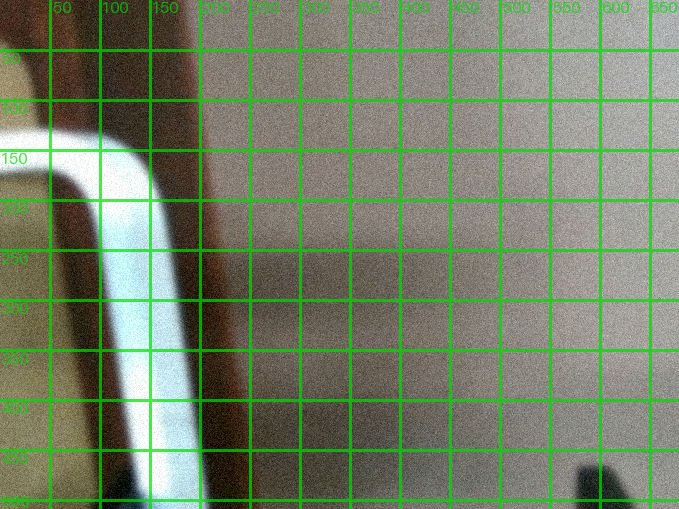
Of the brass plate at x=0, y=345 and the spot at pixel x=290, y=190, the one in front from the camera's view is the brass plate at x=0, y=345.
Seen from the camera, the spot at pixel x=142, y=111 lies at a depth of 25.3 cm.
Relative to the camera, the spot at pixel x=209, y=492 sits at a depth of 27.4 cm.
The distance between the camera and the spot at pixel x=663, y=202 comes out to 23.9 cm.
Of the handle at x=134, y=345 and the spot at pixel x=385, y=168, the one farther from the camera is the spot at pixel x=385, y=168.
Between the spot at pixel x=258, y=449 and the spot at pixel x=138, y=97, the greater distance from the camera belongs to the spot at pixel x=258, y=449.
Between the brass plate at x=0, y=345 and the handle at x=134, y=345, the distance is 3.4 cm.
